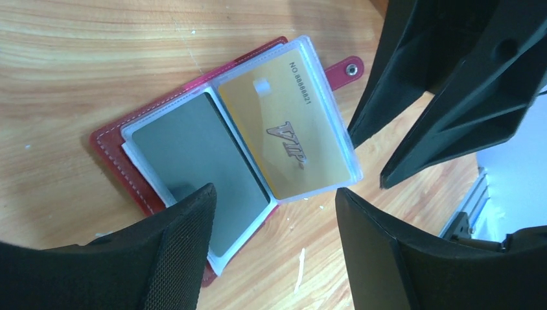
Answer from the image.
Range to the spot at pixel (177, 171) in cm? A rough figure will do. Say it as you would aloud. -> fifteen centimetres
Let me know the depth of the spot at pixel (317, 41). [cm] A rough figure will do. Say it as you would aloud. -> twenty-five centimetres
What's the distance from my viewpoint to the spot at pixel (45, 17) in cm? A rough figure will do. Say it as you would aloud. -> thirteen centimetres
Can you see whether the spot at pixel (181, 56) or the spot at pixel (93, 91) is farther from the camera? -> the spot at pixel (181, 56)
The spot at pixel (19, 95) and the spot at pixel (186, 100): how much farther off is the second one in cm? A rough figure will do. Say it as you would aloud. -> four centimetres
